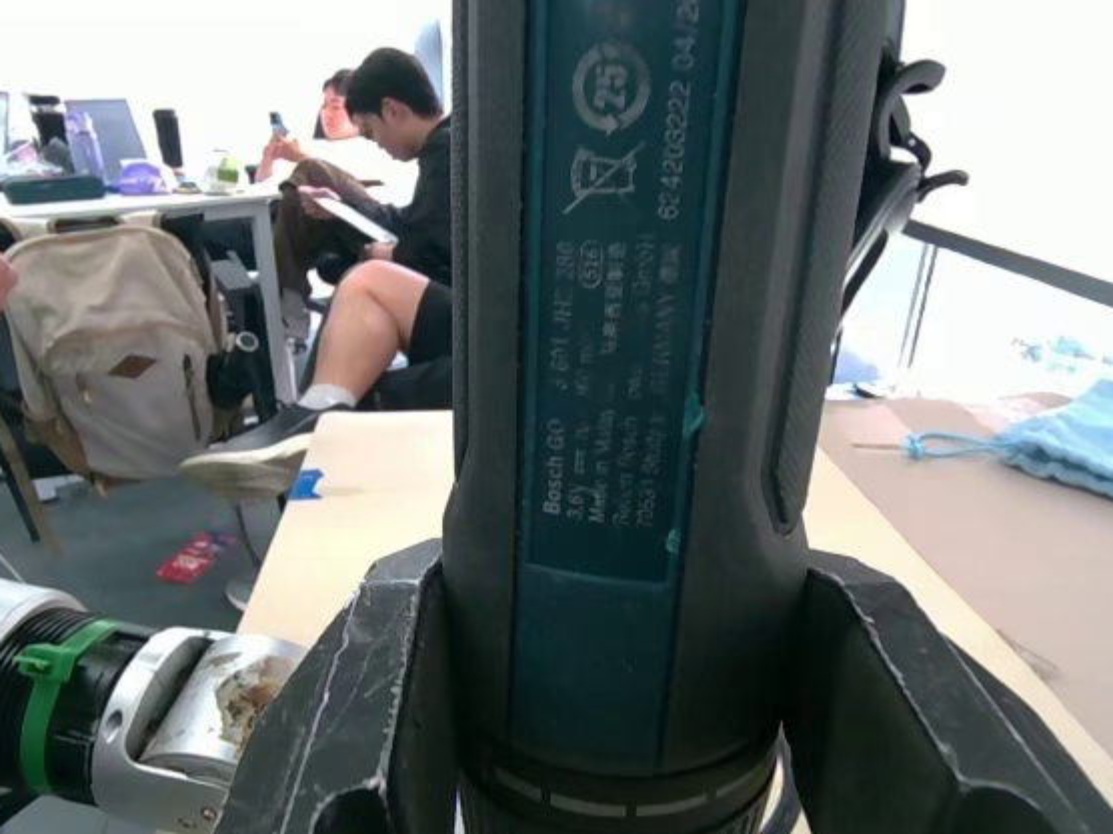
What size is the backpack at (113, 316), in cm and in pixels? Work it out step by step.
Real size ≈ 41.0 cm
Edges: (108, 223), (123, 480)
Apparent size = √((123 − 108)² + (480 − 223)²) = 257 px
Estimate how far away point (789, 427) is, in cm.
6.8
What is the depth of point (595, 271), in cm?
6.2
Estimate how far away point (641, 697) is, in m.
0.074
